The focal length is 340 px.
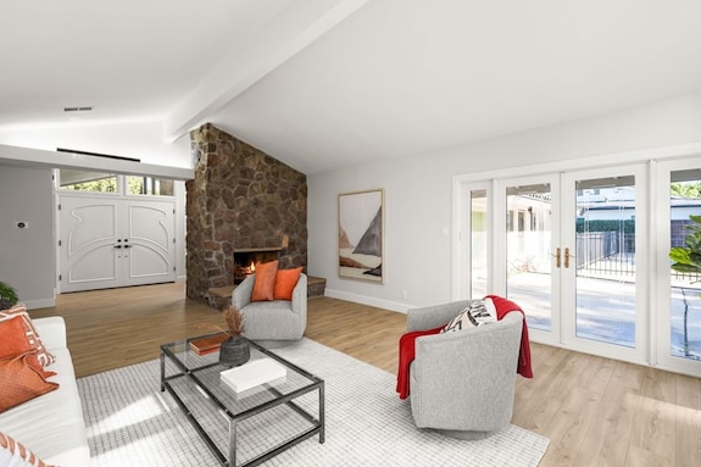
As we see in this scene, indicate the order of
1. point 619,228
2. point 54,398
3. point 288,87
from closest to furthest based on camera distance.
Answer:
1. point 54,398
2. point 619,228
3. point 288,87

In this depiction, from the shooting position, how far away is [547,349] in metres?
3.64

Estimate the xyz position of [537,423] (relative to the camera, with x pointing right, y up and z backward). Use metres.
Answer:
(1.23, -1.26, -2.24)

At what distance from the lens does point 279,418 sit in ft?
7.32

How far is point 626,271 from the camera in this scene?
3.35 metres

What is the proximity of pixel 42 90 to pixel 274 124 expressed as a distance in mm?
2619

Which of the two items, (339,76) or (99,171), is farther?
(99,171)

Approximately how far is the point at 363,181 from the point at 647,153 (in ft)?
11.7

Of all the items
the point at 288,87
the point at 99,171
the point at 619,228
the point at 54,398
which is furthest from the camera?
the point at 99,171

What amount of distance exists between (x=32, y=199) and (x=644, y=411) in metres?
7.73

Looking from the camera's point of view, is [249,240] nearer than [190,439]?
No

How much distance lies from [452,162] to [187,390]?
391 cm

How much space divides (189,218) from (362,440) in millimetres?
5211

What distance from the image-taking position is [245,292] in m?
3.77

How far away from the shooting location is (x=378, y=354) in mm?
3442

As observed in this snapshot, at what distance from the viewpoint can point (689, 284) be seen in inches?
120

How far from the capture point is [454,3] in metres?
2.48

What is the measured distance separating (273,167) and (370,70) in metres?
3.34

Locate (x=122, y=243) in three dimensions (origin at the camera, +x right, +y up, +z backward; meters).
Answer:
(-5.06, -0.22, -7.34)

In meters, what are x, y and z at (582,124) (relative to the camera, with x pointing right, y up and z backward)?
(2.35, 1.10, -3.45)

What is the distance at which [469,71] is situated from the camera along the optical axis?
3.12 metres

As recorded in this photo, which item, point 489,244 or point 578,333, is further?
point 489,244

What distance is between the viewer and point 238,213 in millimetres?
5780
